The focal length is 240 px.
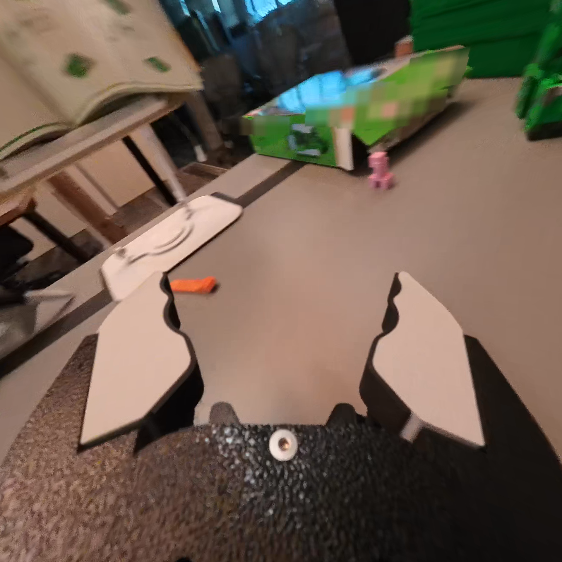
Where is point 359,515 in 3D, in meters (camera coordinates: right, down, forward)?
(0.013, 0.040, 0.041)

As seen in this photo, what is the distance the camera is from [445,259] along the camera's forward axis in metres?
0.203

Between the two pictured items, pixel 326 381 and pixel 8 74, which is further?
pixel 8 74

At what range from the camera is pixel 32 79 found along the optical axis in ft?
0.764

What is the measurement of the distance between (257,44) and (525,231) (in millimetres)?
4100

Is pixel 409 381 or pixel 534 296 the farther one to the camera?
pixel 534 296

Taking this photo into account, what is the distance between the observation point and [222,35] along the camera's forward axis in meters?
4.230

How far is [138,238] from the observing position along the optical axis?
1.404ft

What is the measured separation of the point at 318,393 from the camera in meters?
0.164

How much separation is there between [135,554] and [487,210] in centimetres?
30.6

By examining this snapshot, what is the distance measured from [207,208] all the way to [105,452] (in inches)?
16.56

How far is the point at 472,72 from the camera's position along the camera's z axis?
1.397 feet

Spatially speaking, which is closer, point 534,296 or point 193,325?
point 534,296

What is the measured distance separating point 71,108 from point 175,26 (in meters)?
4.438

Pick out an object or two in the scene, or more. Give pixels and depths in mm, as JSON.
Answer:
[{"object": "orange brick separator", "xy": [193, 286], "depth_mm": 278}]

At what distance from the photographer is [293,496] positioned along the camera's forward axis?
1.68 inches

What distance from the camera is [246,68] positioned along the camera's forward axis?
3031 mm

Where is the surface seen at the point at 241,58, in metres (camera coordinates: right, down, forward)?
(-0.504, -2.842, 3.019)
